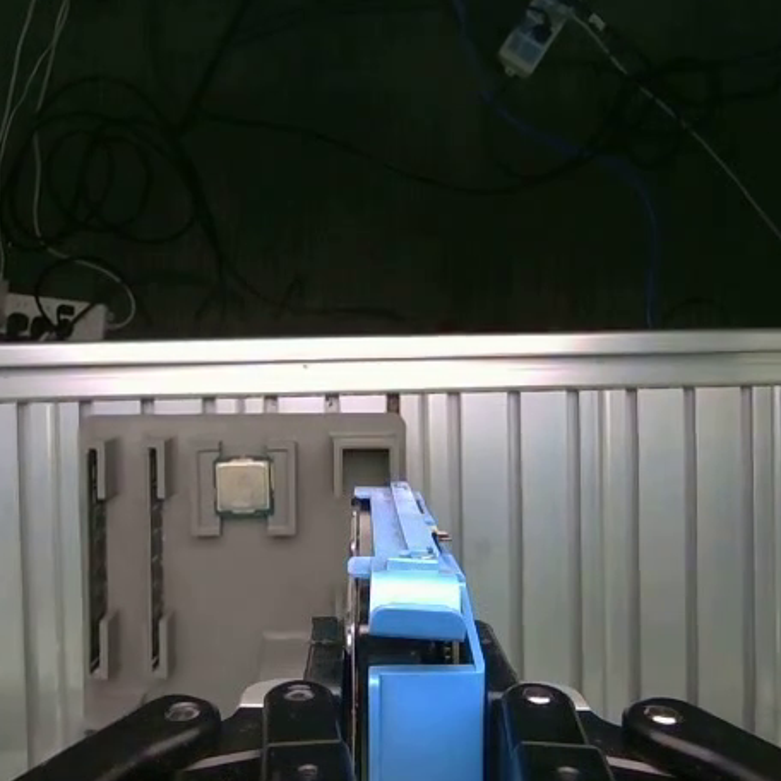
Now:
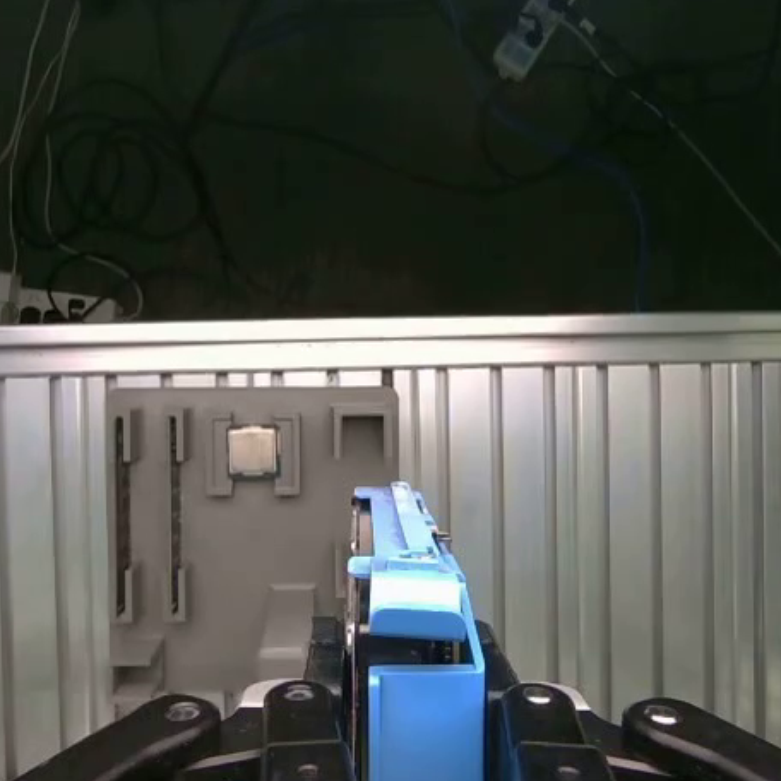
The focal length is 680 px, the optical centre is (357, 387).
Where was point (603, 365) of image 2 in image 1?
[633, 388]
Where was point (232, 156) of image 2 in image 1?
[227, 156]
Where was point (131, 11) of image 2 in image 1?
[122, 5]
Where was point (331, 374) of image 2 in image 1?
[330, 399]
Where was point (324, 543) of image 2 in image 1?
[322, 587]
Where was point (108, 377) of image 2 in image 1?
[83, 403]
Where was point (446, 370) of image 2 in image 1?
[458, 395]
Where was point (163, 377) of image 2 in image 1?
[144, 403]
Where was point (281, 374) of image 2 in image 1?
[275, 399]
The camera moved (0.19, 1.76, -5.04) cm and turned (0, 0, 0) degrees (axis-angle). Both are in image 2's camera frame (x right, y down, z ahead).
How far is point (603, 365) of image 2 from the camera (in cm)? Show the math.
Same point in image 1: (633, 388)
Lens distortion: small
Without the rotation = (633, 388) rotated by (0, 0, 0) degrees = (633, 388)
Shift in x = 633 − 603 = 30 px
Pixels from centre = 633 − 357 = 276 px
Depth = (focal length × move right − pixels from centre × move ahead) / shift = (680 × 0.19 − 276 × (-5.04)) / 30 = (129.2 − (-1391.04)) / 30 = 1520.24 / 30 = 50.7 cm
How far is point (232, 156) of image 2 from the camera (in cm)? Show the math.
Same point in image 1: (227, 156)
Lens distortion: small
Without the rotation = (227, 156) rotated by (0, 0, 0) degrees = (227, 156)
Shift in x = 227 − 232 = -5 px, too small to triangulate
Estimated depth ≈ 132.5 cm
